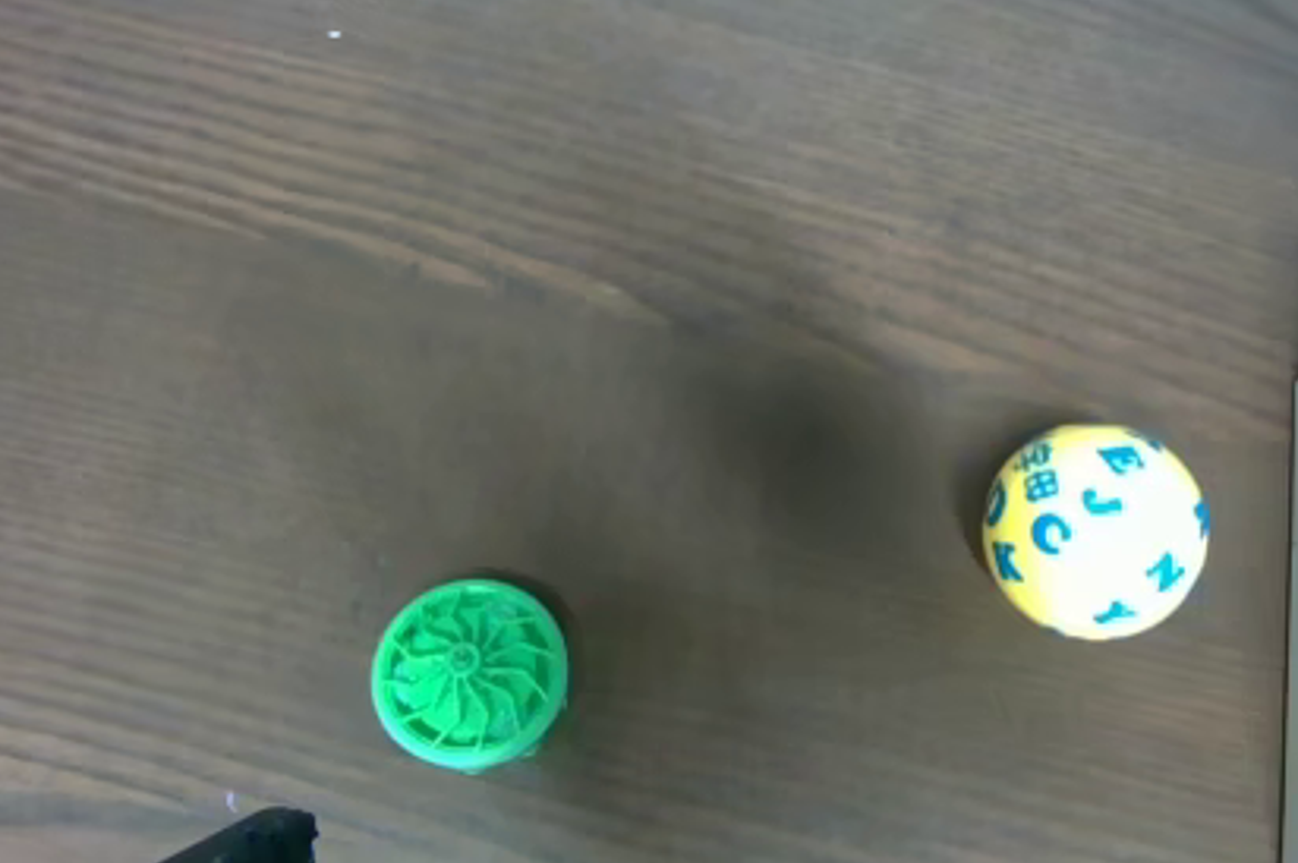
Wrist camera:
Determine whether the small green ridged disc is down or up from the yellow ball in the image. Answer: down
In the robot's view, is the small green ridged disc wider than 0.02m? Return a boolean. Answer: true
The small green ridged disc stays where it is. Does the yellow ball need to be moved left or right to reach it? Answer: left
Is the yellow ball over 0.1m wide? Return a boolean. Answer: false
